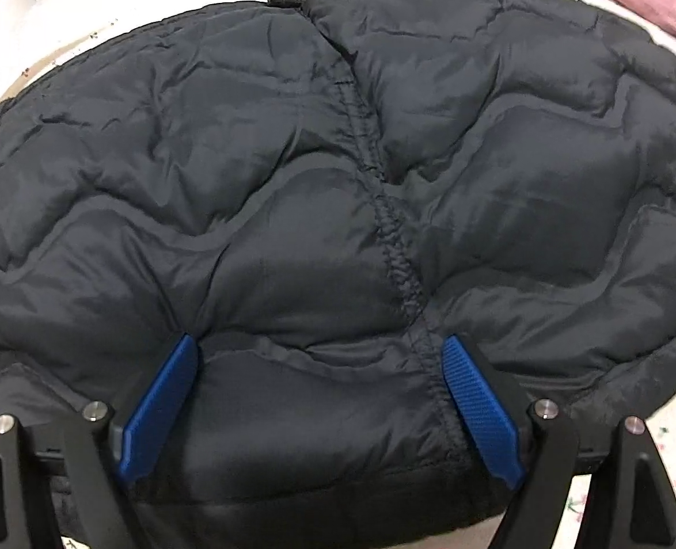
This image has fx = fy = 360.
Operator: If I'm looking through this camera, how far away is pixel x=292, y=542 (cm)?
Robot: It's 8.6 centimetres away.
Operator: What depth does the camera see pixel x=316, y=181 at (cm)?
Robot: It's 13.5 centimetres away.
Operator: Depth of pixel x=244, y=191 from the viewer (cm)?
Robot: The depth is 13.5 centimetres.
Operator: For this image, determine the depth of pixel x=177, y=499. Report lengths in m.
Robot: Its depth is about 0.089 metres.
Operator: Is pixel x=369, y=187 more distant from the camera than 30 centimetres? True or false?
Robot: False
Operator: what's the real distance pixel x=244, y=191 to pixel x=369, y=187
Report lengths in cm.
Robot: Best guess: 5.1 centimetres.
